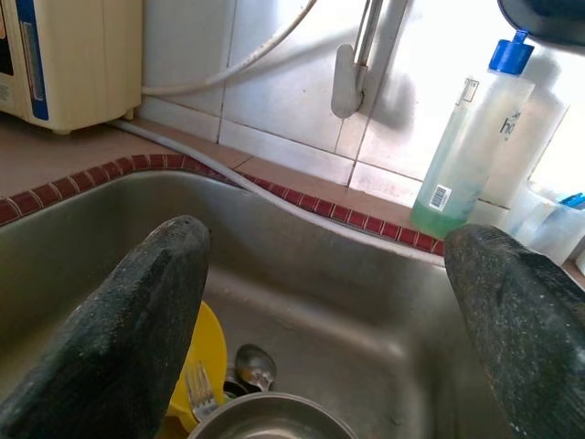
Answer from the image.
Give me the width of the bottle at (x=486, y=113), please. Measure in mm. Answer in JSON.
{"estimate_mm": 54}
Give me the width of the spoon, please. Measure in mm. Answer in JSON.
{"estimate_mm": 47}
hey which is further back, the fork or the spoon
Answer in JSON.
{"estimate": "spoon"}
In three-dimensional space, how far apart are the fork at (x=202, y=400) and the metal bowl at (x=271, y=415)? Measure in mm. Answer in JSON.
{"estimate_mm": 64}
